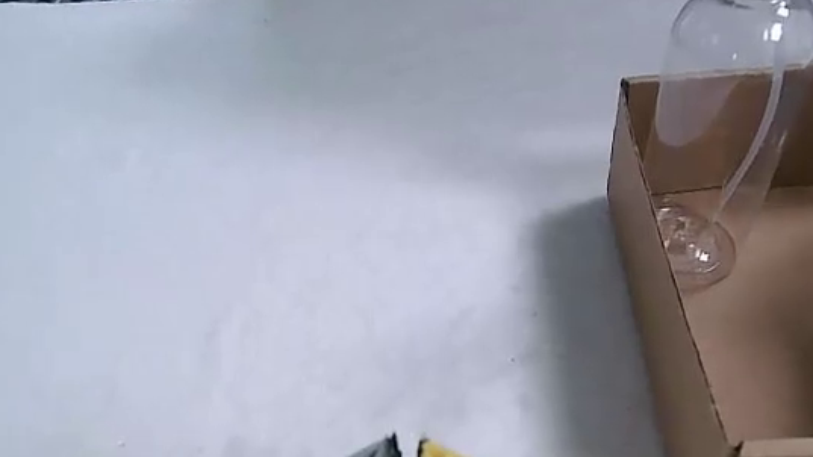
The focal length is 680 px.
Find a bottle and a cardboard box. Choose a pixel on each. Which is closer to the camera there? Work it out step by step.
Bottle: at (751, 20), depth ≈ 19.0 cm
Cardboard box: at (788, 371), depth ≈ 22.8 cm
Comparison: 19.0 < 22.8
Closer: bottle
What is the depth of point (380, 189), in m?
0.308
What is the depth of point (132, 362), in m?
0.255
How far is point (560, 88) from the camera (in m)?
0.348
